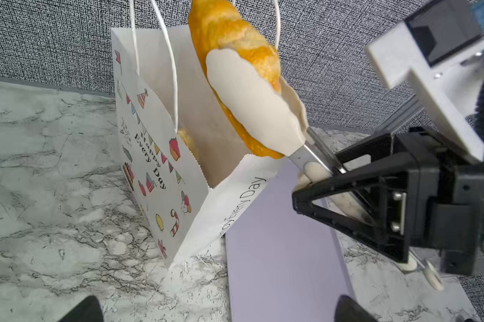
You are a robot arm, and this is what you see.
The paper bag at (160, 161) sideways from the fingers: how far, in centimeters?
left by 6.2 cm
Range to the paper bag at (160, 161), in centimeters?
27.7 cm
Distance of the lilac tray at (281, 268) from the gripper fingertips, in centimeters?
41.9 cm
